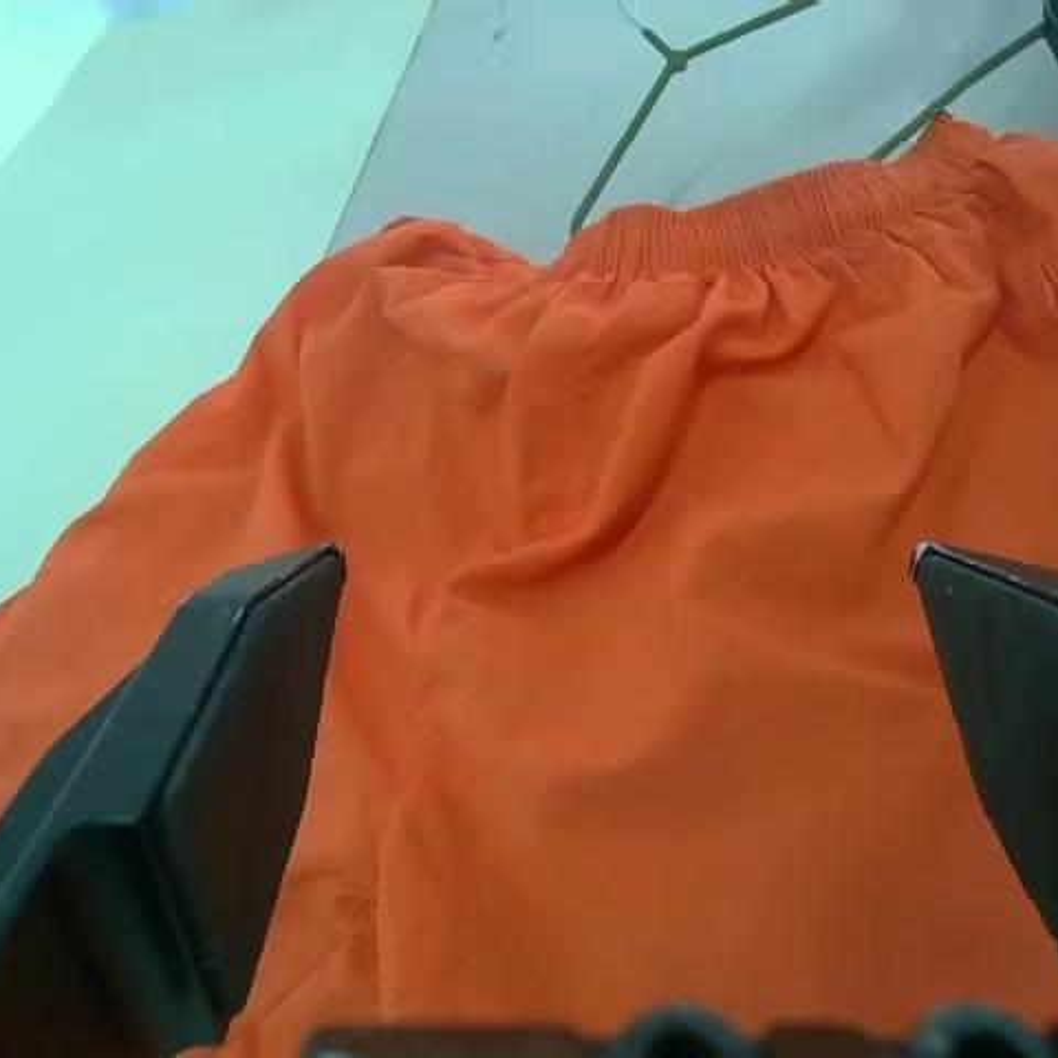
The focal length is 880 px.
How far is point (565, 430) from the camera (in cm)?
29.1
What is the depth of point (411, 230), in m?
0.373
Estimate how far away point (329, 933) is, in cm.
25.3
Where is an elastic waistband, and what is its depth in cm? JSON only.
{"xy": [794, 214], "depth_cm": 29.9}
